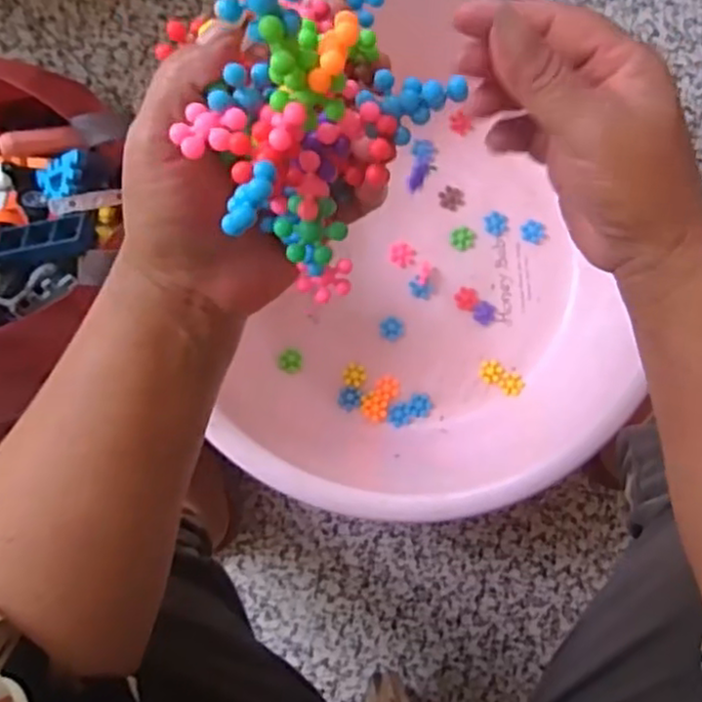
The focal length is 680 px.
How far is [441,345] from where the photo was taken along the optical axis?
759 mm

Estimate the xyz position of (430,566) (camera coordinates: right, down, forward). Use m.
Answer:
(0.096, 0.241, 0.768)

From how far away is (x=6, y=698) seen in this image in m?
0.27

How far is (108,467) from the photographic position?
0.956 feet

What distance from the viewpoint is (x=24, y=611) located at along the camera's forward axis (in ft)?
0.90

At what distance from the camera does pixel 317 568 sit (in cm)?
77.8

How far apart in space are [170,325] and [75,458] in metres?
0.06

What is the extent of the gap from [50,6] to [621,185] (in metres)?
0.80

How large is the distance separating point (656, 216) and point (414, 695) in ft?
2.25

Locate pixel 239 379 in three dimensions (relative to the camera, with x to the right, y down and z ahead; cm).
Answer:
(-10.8, 2.8, 75.0)

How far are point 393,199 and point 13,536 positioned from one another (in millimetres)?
562

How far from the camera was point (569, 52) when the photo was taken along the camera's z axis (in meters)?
0.26

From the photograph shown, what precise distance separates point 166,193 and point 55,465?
0.374 ft

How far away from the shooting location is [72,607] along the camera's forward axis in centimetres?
28.1

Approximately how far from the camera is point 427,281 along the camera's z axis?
0.76 meters

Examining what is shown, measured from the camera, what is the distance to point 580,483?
0.75 meters

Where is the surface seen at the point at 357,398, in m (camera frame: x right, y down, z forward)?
(0.015, 0.051, 0.760)
